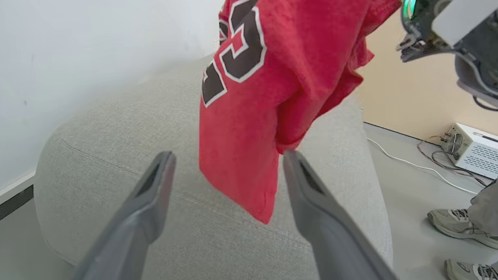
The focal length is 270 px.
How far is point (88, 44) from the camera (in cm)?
67.4
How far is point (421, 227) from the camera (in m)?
0.896
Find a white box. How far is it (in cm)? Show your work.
Position in the image: (475, 147)
Endpoints: (465, 170), (480, 130)
Span in the image = sqrt((480 - 465)^2 + (170 - 130)^2) = 43 px
Actual span ≈ 20.9 cm
Distance = focal length * actual span / span in the image = 270 * 20.9 / 43 = 131.2 cm
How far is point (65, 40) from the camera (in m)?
0.609
